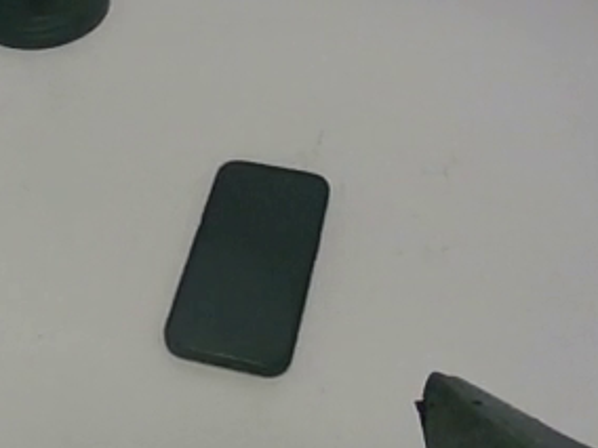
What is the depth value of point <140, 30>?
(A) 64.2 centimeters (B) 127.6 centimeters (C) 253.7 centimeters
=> A
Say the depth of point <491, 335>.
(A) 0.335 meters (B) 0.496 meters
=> B
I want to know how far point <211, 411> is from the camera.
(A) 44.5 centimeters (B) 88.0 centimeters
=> A
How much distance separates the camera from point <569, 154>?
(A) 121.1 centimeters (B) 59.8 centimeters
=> B
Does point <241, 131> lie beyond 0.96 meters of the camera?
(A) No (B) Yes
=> A
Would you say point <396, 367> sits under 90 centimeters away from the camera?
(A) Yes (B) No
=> A
